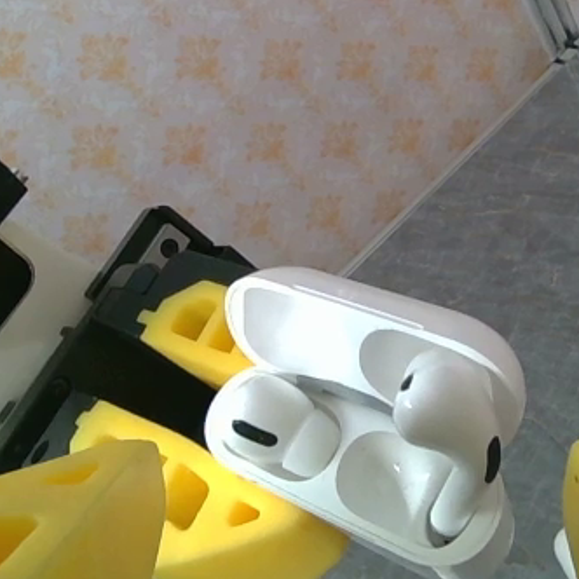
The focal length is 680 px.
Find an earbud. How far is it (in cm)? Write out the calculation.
Pixel: (445, 415)
Opposite edges: (433, 349), (464, 527)
Size in pixels = √((464 - 433)² + (527 - 349)²) = 181 px
Physical size ≈ 2.9 cm
Depth = focal length · physical size / size in pixels = 680 · 2.9 / 181 = 10.9 cm
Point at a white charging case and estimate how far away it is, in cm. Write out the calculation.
Pixel: (340, 337)
Opposite edges: (337, 526), (405, 296)
Size in pixels = √((405 - 337)² + (526 - 296)²) = 240 px
Physical size ≈ 4.1 cm
Depth = focal length · physical size / size in pixels = 680 · 4.1 / 240 = 11.6 cm
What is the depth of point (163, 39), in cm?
69.9
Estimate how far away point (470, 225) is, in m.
0.745
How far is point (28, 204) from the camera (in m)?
0.688
